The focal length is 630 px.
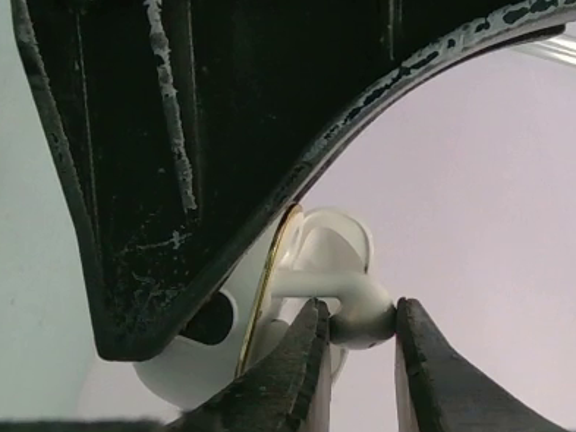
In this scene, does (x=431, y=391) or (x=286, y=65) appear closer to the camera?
(x=431, y=391)

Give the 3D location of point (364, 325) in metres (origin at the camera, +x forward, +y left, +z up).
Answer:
(0.136, -0.017, -0.024)

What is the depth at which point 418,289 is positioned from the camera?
2.654 feet

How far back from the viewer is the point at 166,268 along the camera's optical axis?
0.426 feet

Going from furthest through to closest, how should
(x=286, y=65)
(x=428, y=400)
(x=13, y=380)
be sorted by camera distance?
(x=13, y=380)
(x=286, y=65)
(x=428, y=400)

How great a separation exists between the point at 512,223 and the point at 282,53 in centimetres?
77.5

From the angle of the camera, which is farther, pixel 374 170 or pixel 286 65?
pixel 374 170

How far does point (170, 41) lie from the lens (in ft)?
0.367

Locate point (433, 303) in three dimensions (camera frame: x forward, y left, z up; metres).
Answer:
(0.801, -0.189, -0.114)

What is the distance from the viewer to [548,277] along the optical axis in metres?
0.794

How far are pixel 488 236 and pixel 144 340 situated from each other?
2.464ft

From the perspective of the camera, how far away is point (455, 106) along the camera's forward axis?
0.895 meters

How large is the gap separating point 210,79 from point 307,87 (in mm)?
18

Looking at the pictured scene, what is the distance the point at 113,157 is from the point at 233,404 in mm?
60

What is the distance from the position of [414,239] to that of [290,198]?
2.408 ft

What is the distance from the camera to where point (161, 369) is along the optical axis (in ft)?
0.481

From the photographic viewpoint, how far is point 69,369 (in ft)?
2.372

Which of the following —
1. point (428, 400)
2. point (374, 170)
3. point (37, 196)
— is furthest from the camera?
point (374, 170)

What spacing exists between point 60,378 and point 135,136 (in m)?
0.647

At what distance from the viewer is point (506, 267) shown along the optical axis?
31.72 inches

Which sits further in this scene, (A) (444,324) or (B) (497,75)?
(B) (497,75)

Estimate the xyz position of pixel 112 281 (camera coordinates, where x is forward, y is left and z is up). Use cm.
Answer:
(13.3, 3.5, -1.4)

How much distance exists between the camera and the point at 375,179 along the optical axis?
86.6cm
